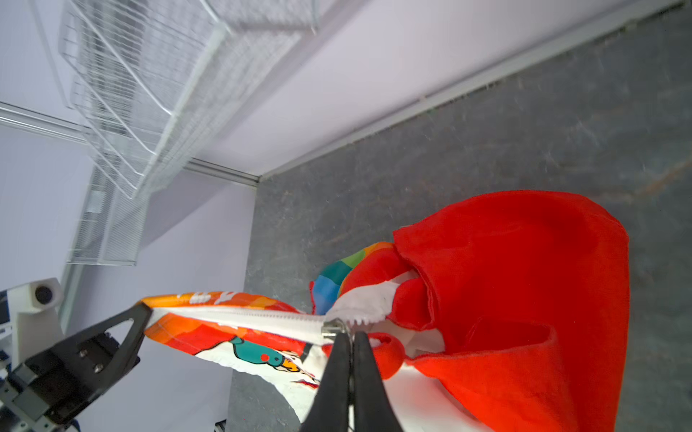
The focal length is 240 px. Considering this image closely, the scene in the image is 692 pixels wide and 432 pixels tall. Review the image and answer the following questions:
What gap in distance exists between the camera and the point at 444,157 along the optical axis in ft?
1.143

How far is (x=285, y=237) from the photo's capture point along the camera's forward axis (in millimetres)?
631

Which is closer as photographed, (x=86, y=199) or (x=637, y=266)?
(x=637, y=266)

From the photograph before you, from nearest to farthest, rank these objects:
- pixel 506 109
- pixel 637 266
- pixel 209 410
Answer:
pixel 637 266 → pixel 506 109 → pixel 209 410

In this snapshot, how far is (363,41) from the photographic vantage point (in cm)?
28.9

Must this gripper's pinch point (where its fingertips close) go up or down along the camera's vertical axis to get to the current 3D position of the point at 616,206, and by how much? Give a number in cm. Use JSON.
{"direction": "up", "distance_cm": 5.2}

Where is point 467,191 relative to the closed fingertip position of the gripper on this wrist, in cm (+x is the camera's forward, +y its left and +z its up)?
(22.1, -15.4, 7.0)

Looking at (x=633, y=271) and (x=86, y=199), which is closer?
(x=633, y=271)

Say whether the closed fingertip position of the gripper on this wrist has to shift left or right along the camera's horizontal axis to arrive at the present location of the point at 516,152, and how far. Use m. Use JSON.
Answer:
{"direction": "right", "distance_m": 0.196}

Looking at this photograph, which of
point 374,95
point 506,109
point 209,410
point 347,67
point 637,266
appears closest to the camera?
point 637,266

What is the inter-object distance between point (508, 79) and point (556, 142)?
99 mm

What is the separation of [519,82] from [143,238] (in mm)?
872

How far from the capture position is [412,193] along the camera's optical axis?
37.6 centimetres

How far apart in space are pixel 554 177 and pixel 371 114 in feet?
0.906

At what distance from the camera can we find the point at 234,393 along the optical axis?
0.687 meters

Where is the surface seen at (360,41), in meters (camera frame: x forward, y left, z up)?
(0.289, -0.013, 0.186)

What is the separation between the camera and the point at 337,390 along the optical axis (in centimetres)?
6.5

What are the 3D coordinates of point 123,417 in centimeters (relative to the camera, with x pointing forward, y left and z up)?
(59.5, 55.8, -48.3)

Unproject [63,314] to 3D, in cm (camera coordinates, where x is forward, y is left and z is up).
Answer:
(52.9, 62.6, -21.8)

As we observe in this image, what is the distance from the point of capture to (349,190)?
48.3 centimetres

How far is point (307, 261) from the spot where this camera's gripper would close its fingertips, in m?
0.464

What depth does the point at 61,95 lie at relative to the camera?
0.455 meters

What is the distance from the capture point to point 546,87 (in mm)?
274

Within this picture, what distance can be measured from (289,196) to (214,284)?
371mm

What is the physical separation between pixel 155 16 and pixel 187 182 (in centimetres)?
54.5

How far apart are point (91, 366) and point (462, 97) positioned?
1.707 ft

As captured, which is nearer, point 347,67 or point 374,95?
point 347,67
